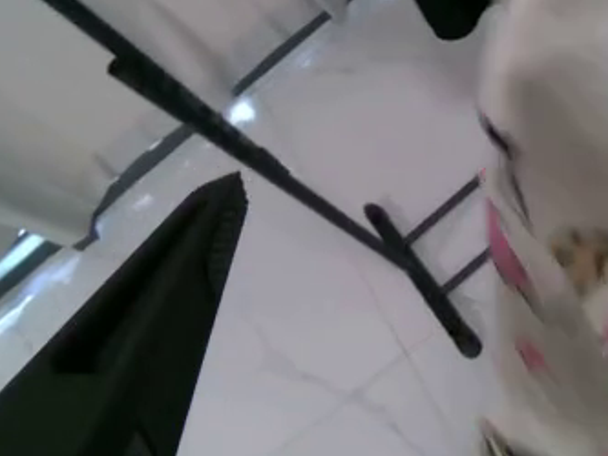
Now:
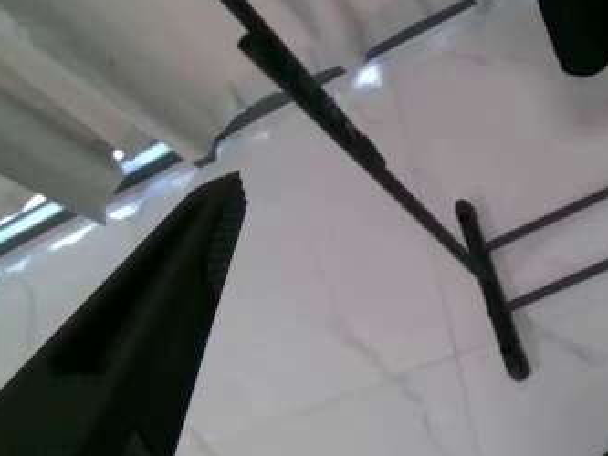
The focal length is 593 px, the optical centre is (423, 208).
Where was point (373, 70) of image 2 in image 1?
[243, 105]
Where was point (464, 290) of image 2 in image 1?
[396, 289]
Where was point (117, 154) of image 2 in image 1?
out of view
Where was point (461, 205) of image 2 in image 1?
[369, 208]
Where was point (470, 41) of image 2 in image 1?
[333, 54]
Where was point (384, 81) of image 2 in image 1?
[258, 112]
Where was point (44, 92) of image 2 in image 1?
out of view
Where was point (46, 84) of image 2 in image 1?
out of view
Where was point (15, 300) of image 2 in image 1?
out of view
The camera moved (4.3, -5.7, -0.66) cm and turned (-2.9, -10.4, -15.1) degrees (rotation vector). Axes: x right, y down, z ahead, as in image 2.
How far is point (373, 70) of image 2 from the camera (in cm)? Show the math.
Same point in image 1: (243, 105)
Lens distortion: small
With the camera's turn undone = (243, 105) rotated by (2.9, 10.4, 15.1) degrees = (389, 49)
Disparity in y = 49 − 70 = -21 px
Pixels from centre = 49 − 208 = -159 px
Depth = (focal length × move down − pixels from centre × move ahead) / disparity = (593 × (-5.7) − (-159) × (-0.66)) / (-21) = (-3380.1 − 104.94) / (-21) = -3485.04 / (-21) = 166.0 cm
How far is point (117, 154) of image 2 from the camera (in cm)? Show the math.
Same point in image 1: out of view, so can't triangulate
Estimated depth ≈ 178.0 cm
